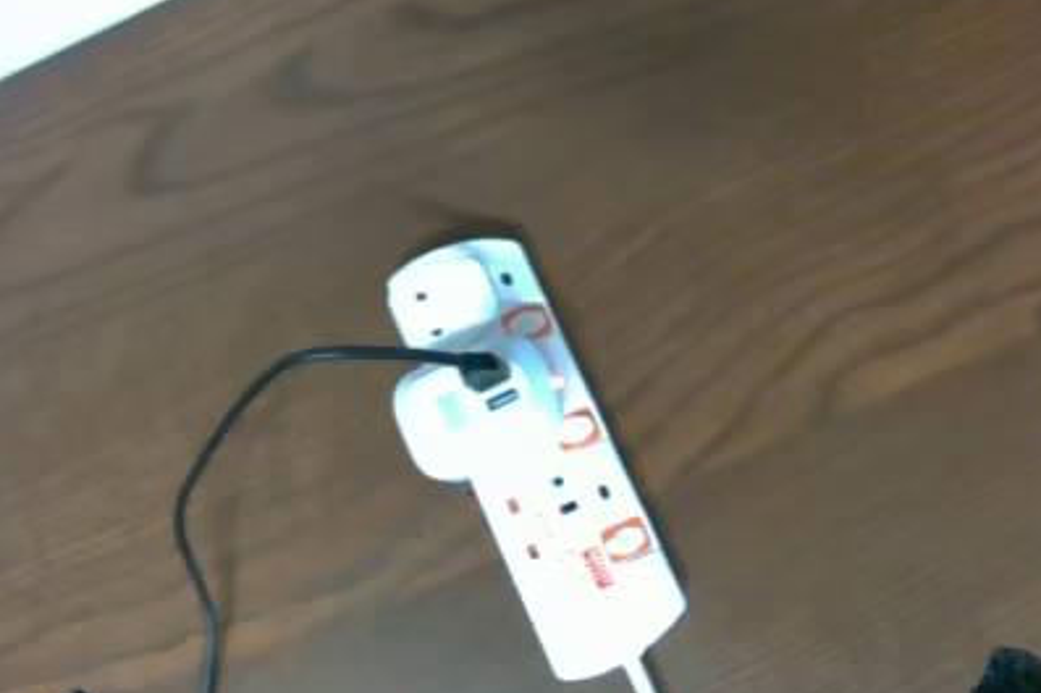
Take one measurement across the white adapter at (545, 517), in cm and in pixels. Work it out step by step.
Physical span ~ 20.8 cm
Edge pixels: (422, 256), (617, 668)
Span in the image = sqrt((617 - 422)**2 + (668 - 256)**2) = 456 px
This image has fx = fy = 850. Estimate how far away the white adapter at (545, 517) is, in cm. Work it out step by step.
Depth = focal length * physical span / span in the image = 850 * 20.8 / 456 = 38.8 cm
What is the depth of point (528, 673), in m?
0.400
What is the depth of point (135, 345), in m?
0.446
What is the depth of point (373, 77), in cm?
44.9
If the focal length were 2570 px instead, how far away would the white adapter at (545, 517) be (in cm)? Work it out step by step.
Depth = focal length * physical span / span in the image = 2570 * 20.8 / 456 = 117.2 cm
